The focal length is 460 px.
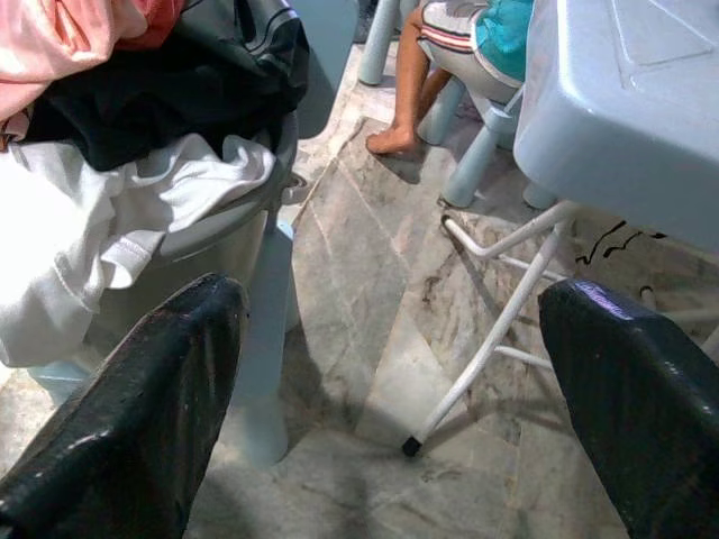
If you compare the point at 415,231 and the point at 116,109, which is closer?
the point at 116,109

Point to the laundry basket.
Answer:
[226,240]

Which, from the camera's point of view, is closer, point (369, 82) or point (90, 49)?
point (90, 49)

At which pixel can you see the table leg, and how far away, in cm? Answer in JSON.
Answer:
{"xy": [483, 349], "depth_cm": 77.0}

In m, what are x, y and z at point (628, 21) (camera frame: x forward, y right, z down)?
(0.228, 0.136, -0.124)

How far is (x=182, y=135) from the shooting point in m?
0.29

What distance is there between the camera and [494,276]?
1022mm

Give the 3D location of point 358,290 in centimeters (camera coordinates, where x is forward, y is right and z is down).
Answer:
(93.6, -0.3, 5.0)

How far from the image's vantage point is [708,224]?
0.18m

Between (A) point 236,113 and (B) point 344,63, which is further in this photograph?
(B) point 344,63

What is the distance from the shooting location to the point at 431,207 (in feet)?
3.61

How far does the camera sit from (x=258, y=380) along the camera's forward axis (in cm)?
53.8

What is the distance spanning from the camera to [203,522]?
686mm

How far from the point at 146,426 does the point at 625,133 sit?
187 millimetres

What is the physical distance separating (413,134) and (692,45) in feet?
2.93

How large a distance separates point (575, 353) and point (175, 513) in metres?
0.07

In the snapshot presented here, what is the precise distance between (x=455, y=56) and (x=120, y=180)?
86.4 centimetres

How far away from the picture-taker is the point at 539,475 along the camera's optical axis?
820 mm

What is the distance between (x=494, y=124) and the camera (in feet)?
3.15
